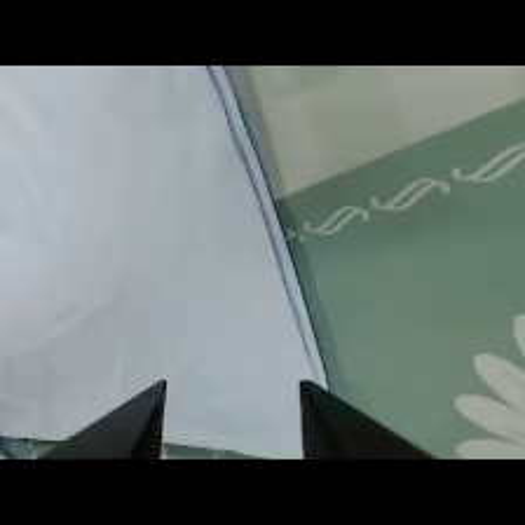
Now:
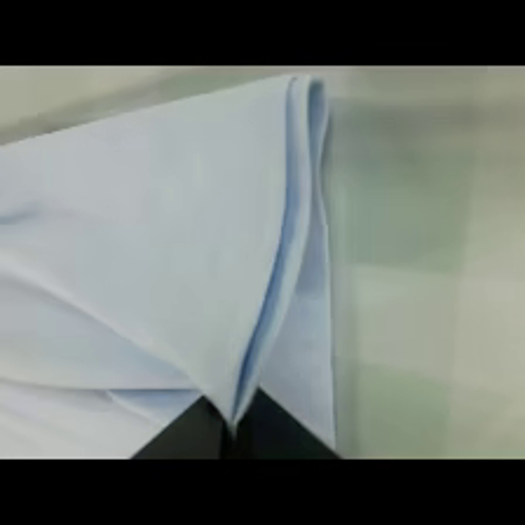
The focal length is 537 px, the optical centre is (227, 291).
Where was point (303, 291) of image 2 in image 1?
out of view
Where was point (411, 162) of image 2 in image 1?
out of view
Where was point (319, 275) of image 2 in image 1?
out of view
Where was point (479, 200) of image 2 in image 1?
out of view
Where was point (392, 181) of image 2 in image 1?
out of view
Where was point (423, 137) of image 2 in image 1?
out of view
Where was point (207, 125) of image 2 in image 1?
out of view
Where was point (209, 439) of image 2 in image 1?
on the gripper
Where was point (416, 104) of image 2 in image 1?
out of view
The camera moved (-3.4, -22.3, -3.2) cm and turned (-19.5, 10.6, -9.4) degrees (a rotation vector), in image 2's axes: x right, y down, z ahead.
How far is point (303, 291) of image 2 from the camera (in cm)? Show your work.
Match in image 1: out of view, so can't triangulate
Estimated depth ~ 21.4 cm
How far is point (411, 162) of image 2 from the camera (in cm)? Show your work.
Match in image 1: out of view, so can't triangulate
Estimated depth ~ 17.2 cm
